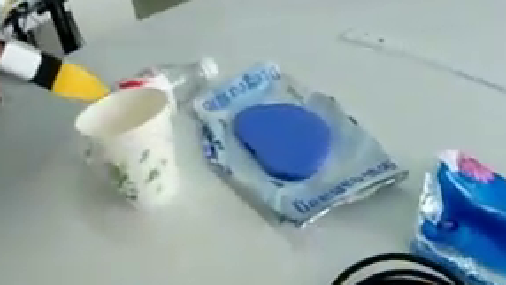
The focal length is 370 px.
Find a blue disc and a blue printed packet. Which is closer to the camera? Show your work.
Blue disc: at (285, 137), depth ≈ 32.2 cm
Blue printed packet: at (356, 169), depth ≈ 28.2 cm
Compare the depths: 28.2 < 32.2
Closer to the camera: blue printed packet
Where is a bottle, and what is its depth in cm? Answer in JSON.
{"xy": [183, 80], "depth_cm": 37.9}
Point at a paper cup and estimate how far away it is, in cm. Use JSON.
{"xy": [112, 137], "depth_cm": 24.0}
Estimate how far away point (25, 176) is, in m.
0.37
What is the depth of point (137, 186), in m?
0.28
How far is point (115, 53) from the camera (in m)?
0.60
